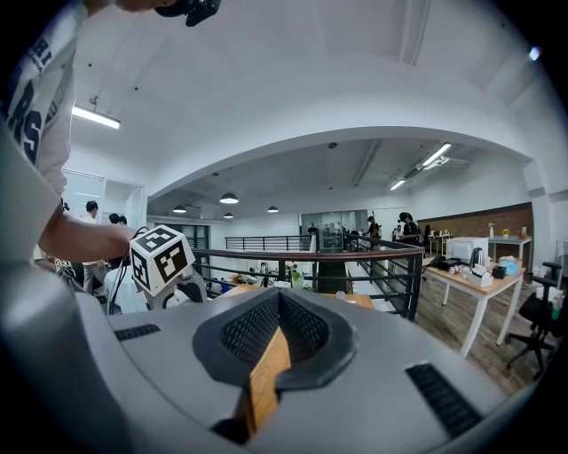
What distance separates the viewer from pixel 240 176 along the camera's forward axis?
4.883m

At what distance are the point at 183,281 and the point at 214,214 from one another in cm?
695.1

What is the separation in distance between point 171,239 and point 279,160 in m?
4.385

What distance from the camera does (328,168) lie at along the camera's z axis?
14.639 feet

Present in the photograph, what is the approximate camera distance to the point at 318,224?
5999 millimetres

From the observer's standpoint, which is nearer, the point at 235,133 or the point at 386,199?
the point at 235,133

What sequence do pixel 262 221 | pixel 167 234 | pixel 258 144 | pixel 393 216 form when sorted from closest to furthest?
pixel 167 234
pixel 258 144
pixel 393 216
pixel 262 221

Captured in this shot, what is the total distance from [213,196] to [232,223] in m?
1.734

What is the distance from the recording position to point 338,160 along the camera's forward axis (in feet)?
12.982

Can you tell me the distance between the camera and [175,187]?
87.31 inches

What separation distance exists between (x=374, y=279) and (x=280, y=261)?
871 millimetres

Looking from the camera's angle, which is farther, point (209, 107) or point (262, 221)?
point (262, 221)

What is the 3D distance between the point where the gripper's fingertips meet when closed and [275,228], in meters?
6.383

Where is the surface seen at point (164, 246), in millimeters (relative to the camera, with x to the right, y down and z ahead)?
(-158, 31, 148)

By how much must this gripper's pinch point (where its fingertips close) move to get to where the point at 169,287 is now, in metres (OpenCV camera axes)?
(-0.185, 0.057, 0.074)

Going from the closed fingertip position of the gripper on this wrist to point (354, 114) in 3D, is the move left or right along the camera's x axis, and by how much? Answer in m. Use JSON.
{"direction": "right", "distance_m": 0.753}

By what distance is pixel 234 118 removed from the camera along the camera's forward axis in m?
1.588

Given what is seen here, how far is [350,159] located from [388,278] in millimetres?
4120

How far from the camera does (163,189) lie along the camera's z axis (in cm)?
221.5

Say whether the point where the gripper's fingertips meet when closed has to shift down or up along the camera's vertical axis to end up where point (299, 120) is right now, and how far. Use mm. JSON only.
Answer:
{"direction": "up", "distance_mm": 1185}

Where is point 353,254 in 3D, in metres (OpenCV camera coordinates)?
(0.620, 0.257, 1.052)

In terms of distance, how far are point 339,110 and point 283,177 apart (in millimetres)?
4139

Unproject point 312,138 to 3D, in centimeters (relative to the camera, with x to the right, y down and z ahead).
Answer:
(33.2, -89.1, 124.6)

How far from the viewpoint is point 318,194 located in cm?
578.5

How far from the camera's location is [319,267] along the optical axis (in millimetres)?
5733

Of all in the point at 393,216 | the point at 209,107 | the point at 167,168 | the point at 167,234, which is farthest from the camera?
the point at 393,216
